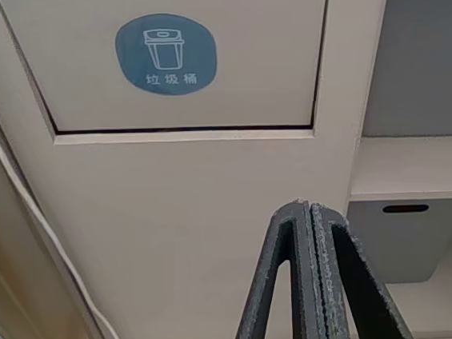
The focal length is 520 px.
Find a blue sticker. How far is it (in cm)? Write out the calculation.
Position in the image: (165, 45)
Opposite edges: (117, 54), (216, 54)
Span in pixels = 216 - 117 = 99 px
Actual span ≈ 9.8 cm
Distance from the camera = focal length × actual span / span in pixels = 520 × 9.8 / 99 = 51.5 cm
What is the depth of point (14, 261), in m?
0.687
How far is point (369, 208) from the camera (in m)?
0.871
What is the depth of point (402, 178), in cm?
72.5
